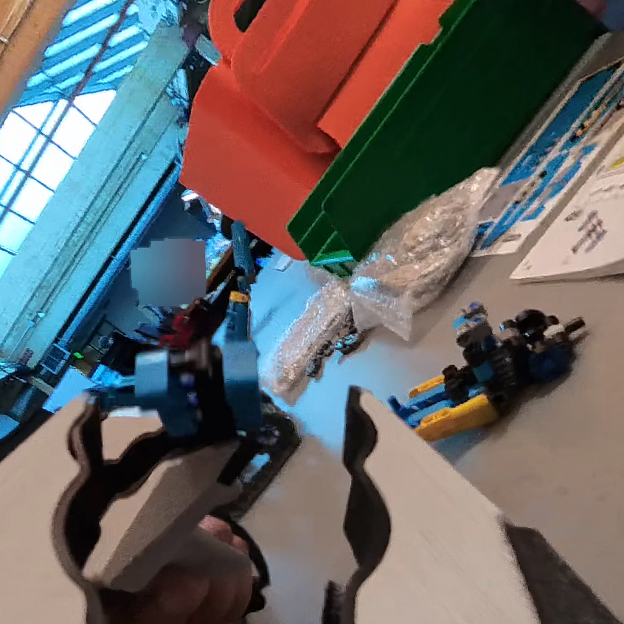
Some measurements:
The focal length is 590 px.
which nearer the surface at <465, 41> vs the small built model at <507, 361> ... the small built model at <507, 361>
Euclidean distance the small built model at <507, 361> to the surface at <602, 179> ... 0.15 m
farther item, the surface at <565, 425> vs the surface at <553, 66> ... the surface at <553, 66>
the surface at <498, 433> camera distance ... 0.29 m
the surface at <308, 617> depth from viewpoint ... 0.29 m
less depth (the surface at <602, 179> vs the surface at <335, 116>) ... the surface at <602, 179>
